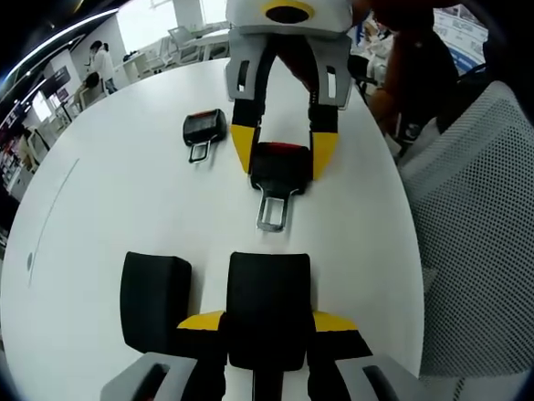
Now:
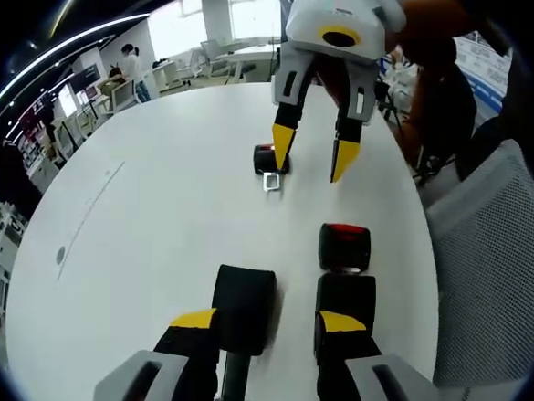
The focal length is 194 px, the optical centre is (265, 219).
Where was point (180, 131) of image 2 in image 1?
[128, 118]
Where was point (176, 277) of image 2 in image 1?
[107, 267]
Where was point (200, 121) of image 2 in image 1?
[148, 105]
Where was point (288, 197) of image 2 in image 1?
[218, 167]
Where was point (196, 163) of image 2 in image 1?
[135, 147]
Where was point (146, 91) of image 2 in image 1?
[116, 86]
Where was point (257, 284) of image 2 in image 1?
[159, 271]
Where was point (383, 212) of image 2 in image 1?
[339, 173]
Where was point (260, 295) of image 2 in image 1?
[162, 284]
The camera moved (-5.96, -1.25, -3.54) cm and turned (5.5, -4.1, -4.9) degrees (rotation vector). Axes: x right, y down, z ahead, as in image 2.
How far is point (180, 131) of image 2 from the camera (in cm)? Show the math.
In image 1: (128, 118)
Lens distortion: too large to triangulate
Depth by eye ≈ 36.3 cm
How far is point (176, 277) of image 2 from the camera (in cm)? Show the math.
In image 1: (107, 267)
Lens distortion: too large to triangulate
Depth by eye ≈ 18.6 cm
